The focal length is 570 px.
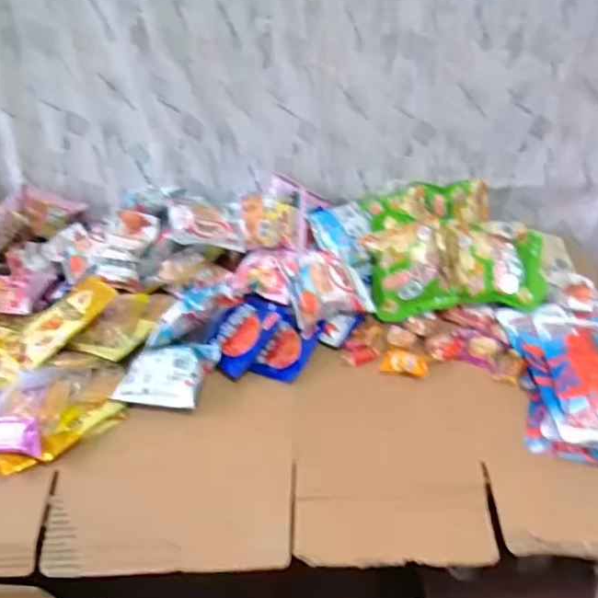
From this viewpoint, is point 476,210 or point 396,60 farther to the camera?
point 476,210

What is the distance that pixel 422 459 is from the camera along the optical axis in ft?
2.25

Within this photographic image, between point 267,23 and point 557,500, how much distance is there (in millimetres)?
787

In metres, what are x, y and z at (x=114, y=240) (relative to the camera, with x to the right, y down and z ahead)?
(-0.293, -0.093, 0.914)

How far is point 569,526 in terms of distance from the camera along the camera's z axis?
607 millimetres

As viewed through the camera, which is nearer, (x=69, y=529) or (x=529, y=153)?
(x=69, y=529)

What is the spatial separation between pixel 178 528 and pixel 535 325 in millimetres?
543

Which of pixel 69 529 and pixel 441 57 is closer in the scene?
pixel 69 529

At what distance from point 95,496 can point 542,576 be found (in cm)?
69.7

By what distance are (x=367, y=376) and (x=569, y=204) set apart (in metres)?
0.55

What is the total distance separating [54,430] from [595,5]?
98.3 cm

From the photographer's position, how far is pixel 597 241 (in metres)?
1.05

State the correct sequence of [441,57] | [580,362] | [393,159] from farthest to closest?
[393,159]
[441,57]
[580,362]

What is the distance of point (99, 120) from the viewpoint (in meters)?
0.98

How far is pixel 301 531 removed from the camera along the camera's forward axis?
2.037ft

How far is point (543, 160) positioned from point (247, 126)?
52.8cm

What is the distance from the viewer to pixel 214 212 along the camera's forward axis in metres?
0.92

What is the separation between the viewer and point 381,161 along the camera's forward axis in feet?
3.29

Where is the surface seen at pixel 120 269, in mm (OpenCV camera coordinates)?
(-283, -48, 912)

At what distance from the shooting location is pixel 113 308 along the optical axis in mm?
817

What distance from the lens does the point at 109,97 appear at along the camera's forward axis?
959 millimetres

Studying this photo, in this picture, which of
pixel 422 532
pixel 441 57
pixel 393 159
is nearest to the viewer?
pixel 422 532

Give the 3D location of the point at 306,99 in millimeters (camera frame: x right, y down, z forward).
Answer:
(14, -336, 950)
